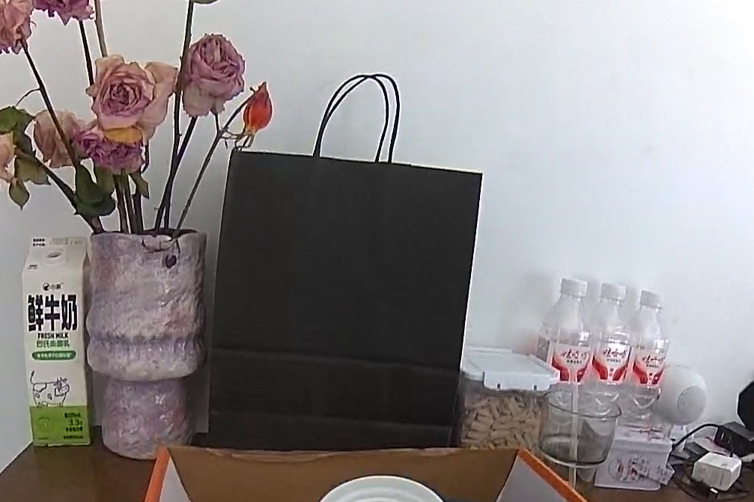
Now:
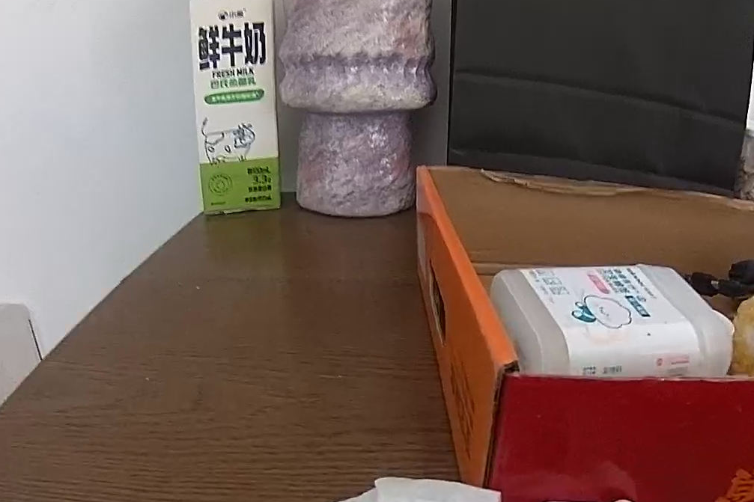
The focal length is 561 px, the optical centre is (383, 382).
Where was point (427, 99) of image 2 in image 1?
[194, 368]
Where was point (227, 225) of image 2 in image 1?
[50, 457]
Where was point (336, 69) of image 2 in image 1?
[122, 347]
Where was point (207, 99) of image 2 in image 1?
[34, 355]
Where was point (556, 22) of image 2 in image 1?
[294, 302]
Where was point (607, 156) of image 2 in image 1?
[337, 410]
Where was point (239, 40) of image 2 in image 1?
[57, 309]
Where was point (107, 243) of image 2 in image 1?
out of view
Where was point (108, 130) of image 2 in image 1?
out of view
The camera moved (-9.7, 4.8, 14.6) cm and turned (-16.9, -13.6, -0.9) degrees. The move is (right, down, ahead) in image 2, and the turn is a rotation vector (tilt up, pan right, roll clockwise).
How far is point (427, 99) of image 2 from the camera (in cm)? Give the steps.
Same point in image 1: (194, 368)
Lens distortion: too large to triangulate
Depth by eye ≈ 42.3 cm
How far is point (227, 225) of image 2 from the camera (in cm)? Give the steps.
Same point in image 1: (50, 457)
Lens distortion: too large to triangulate
Depth by eye ≈ 46.0 cm
